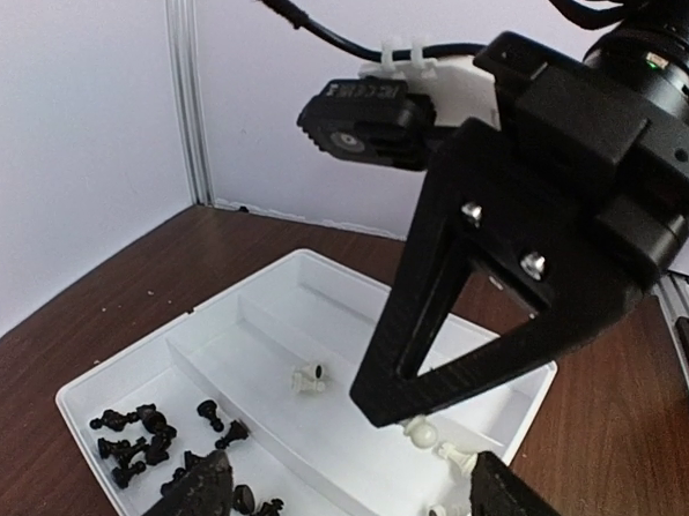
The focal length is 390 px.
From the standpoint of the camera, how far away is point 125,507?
181 mm

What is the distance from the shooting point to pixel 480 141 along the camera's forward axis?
3.85 inches

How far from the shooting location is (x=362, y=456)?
23.8 centimetres

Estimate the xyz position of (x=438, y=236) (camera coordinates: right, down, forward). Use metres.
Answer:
(0.025, -0.006, 0.102)

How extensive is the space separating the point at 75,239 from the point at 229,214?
0.237 m

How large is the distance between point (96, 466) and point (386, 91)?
0.258 m

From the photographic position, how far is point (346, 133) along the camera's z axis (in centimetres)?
14.6

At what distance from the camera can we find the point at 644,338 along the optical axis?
1.049 feet

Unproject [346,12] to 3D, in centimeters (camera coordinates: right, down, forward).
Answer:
(0.1, -31.9, 43.7)

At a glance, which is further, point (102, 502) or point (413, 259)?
point (102, 502)

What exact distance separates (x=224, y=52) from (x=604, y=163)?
0.607 meters

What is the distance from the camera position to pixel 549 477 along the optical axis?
0.700 ft

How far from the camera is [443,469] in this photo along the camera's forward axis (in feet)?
0.742

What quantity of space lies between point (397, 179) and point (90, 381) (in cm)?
44.0

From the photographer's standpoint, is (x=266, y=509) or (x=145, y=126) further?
(x=145, y=126)

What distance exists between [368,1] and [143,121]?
0.369 m

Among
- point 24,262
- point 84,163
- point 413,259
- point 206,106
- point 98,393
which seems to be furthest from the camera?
point 206,106

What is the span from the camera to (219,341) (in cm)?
33.6

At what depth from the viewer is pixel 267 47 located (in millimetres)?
504

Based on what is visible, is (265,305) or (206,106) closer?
(265,305)

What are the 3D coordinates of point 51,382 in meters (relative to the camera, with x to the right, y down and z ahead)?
(-0.277, 0.115, 0.283)

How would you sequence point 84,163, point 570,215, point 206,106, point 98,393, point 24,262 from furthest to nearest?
point 206,106 > point 84,163 > point 24,262 > point 98,393 > point 570,215

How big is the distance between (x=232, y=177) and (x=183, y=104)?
0.508 feet
